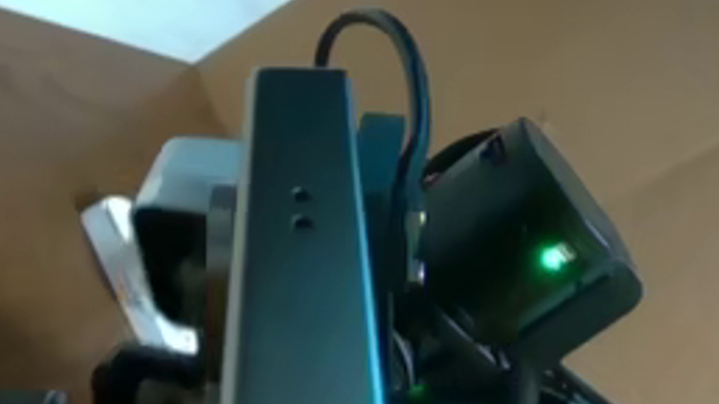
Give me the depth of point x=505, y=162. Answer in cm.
27.7 centimetres
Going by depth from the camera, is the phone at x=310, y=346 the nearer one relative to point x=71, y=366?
yep
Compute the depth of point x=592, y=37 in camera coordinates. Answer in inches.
40.7 inches
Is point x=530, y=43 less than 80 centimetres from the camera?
nope
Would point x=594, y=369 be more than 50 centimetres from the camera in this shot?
yep
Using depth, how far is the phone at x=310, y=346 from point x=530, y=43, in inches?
39.6 inches
